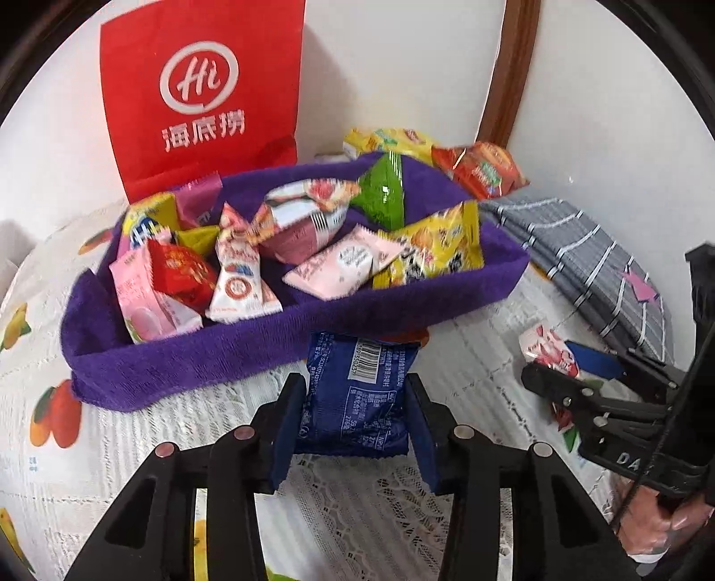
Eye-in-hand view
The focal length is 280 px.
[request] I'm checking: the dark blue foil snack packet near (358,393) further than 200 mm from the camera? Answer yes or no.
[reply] No.
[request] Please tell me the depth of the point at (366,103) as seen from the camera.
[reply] 37.4 cm.
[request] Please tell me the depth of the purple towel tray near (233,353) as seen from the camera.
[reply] 12.7 cm.
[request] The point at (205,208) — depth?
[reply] 19.7 cm.
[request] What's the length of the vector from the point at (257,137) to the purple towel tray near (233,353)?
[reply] 26.2 cm.
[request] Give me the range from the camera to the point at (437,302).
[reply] 16.6 cm.
